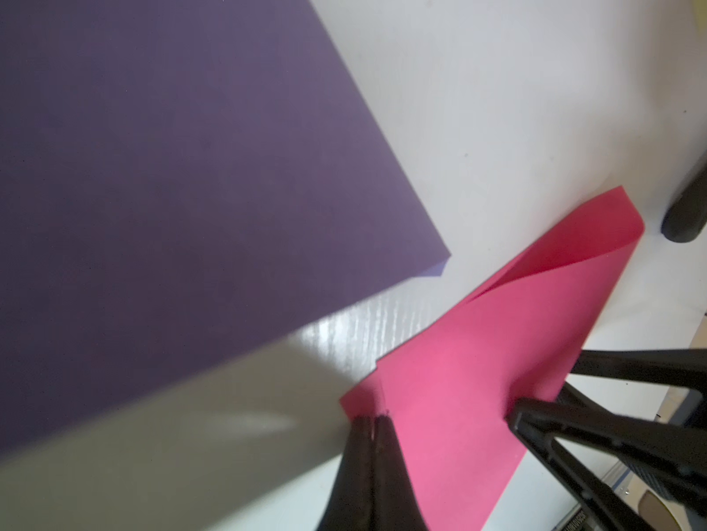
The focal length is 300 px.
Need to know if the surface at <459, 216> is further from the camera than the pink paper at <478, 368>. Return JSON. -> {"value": false}
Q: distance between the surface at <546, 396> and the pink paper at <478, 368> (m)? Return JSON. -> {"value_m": 0.052}
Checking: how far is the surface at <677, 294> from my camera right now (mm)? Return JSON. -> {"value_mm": 263}
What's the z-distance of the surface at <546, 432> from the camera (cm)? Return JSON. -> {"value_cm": 11.5}
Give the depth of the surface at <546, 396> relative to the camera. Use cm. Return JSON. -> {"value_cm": 13.7}
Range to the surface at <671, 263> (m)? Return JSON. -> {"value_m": 0.222}
